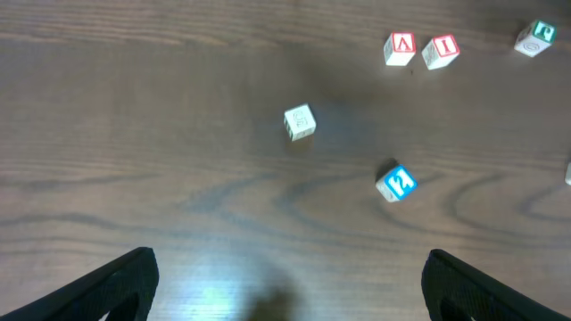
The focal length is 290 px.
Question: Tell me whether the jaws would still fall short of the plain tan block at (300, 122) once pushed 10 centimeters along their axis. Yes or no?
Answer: yes

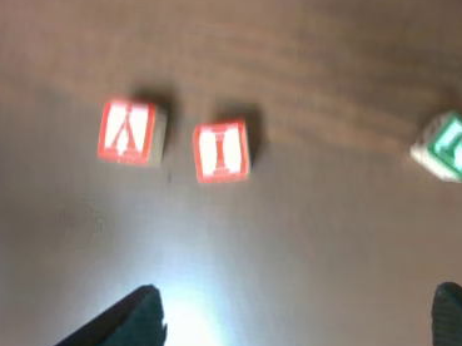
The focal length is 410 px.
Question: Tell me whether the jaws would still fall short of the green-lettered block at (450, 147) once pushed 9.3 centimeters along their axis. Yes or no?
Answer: yes

